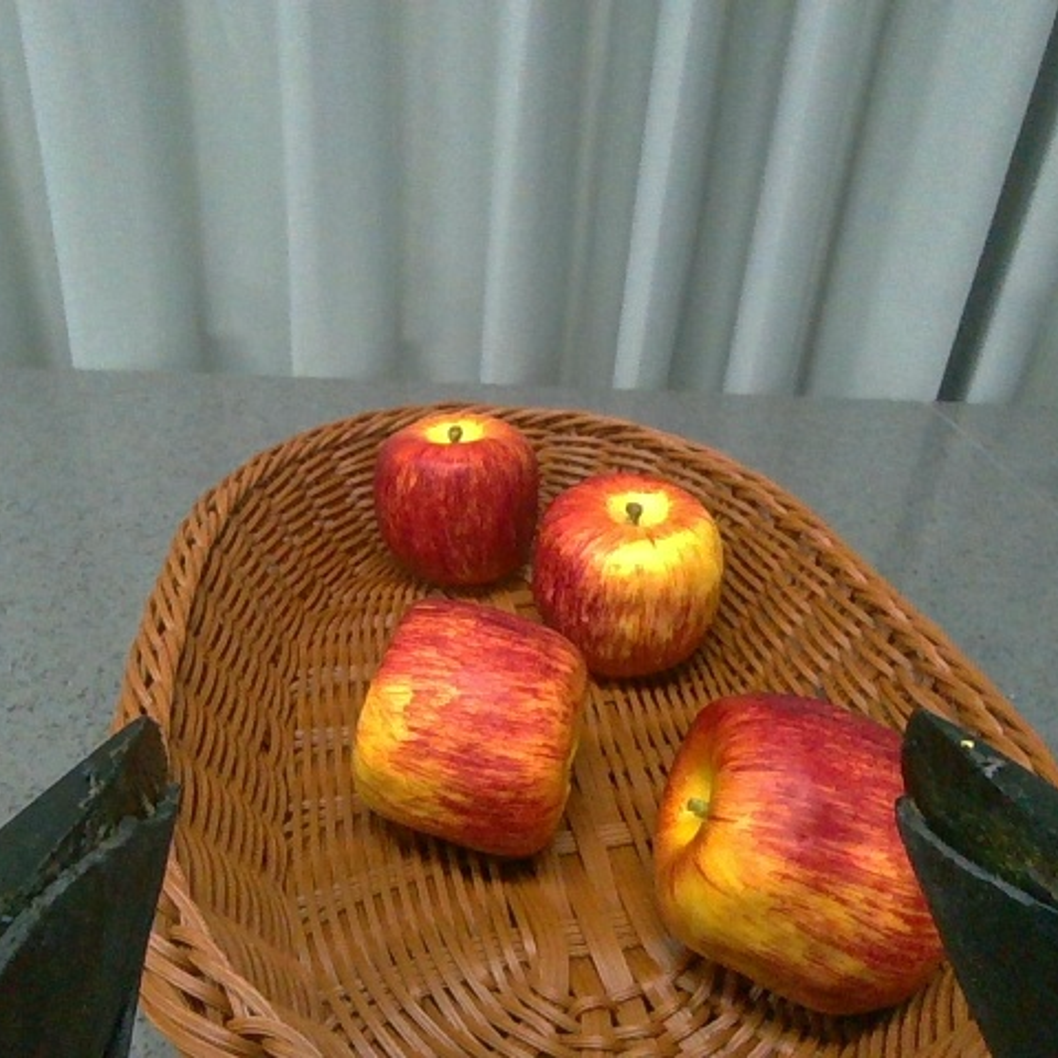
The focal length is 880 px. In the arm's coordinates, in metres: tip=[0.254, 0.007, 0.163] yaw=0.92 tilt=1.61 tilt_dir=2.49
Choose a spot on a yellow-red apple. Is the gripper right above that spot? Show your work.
Yellow-red apple: at (627, 556)
Going straight down, the gripper lands: below the image
Offset right in the image ≈ 0.058 m
Offset up in the image ≈ 0.183 m
Image right, in the arm's axes = (cos(yaw), sin(yaw)) = (cos(0.92), sin(0.92)) = (0.606, 0.796)
Image up, in the arm's axes = (-sin(yaw), cos(yaw)) = (-0.796, 0.606)
Move = offset right × image right + offset up × image up = 0.058 × (0.606, 0.796) + 0.183 × (-0.796, 0.606) = (-0.111, 0.157) m
Target = tip + move = (0.254, 0.007) + (-0.111, 0.157) = (0.143, 0.164) m
Distance to move = √((-0.111)² + 0.157²) = 0.192 m
Lined up (within 0.02 m)? 0.192 ≥ 0.02, so no
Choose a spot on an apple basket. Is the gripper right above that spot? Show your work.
Apple basket: at (318, 926)
Going straight down, the gripper lands: below the image
Offset right in the image ≈ -0.037 m
Offset up in the image ≈ 0.081 m
Image right, in the arm's axes = (cos(yaw), sin(yaw)) = (cos(0.92), sin(0.92)) = (0.606, 0.796)
Image up, in the arm's axes = (-sin(yaw), cos(yaw)) = (-0.796, 0.606)
Move = offset right × image right + offset up × image up = -0.037 × (0.606, 0.796) + 0.081 × (-0.796, 0.606) = (-0.087, 0.020) m
Target = tip + move = (0.254, 0.007) + (-0.087, 0.020) = (0.167, 0.027) m
Distance to move = √((-0.087)² + 0.020²) = 0.089 m
Lined up (within 0.02 m)? 0.089 ≥ 0.02, so no
